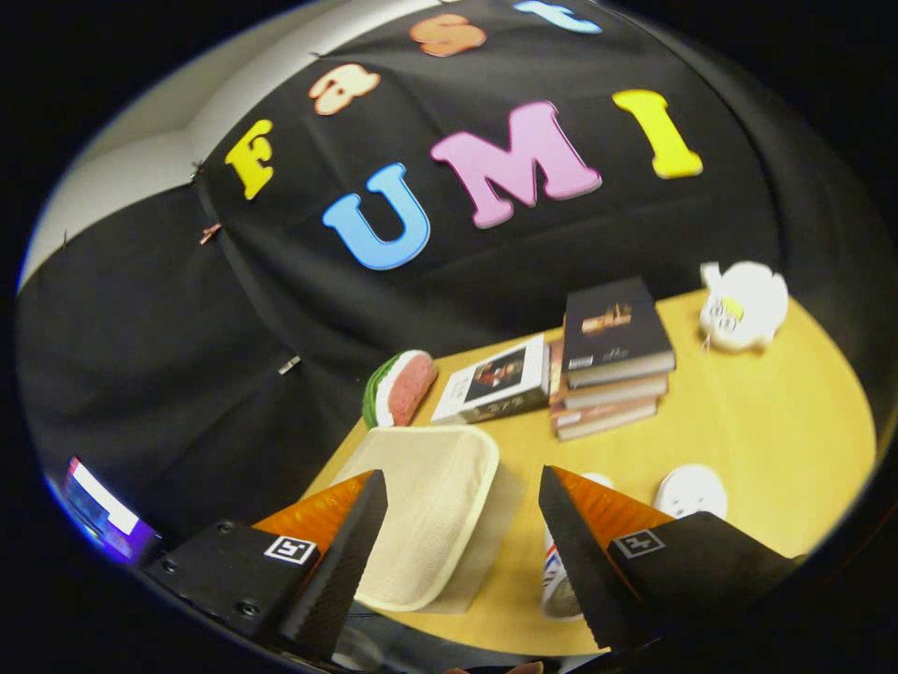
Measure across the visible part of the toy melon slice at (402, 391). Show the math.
True size ≈ 14.5 cm
Edge pixels: (372, 374), (421, 403)
Size in pixels = √((421 − 372)² + (403 − 374)²) = 57 px
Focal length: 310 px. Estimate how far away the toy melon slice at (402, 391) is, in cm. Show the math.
Depth = focal length × true size ÷ size in pixels = 310 × 14.5 ÷ 57 = 78.9 cm
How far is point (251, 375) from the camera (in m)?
0.99
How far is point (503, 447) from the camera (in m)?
0.52
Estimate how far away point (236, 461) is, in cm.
81.9
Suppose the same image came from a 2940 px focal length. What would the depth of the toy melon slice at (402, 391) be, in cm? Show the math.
Depth = focal length × true size ÷ size in pixels = 2940 × 14.5 ÷ 57 = 747.9 cm
